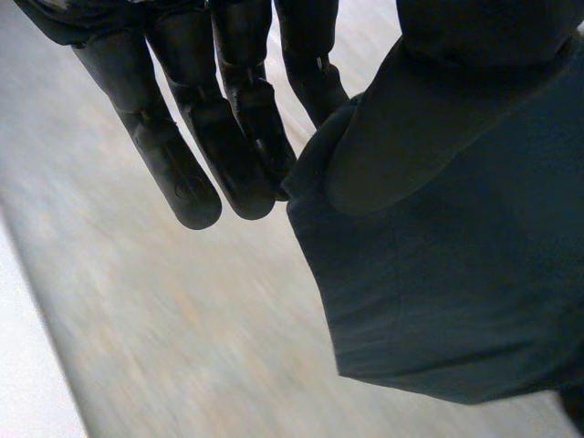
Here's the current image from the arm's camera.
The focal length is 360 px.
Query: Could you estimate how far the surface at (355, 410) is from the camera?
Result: Somewhere near 50.5 centimeters.
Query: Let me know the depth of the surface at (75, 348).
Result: The depth is 59.1 centimeters.
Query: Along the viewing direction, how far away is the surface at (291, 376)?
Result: Its depth is about 53.5 centimeters.
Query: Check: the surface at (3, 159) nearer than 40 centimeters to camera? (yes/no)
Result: no
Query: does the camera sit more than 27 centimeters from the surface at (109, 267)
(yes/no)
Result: yes
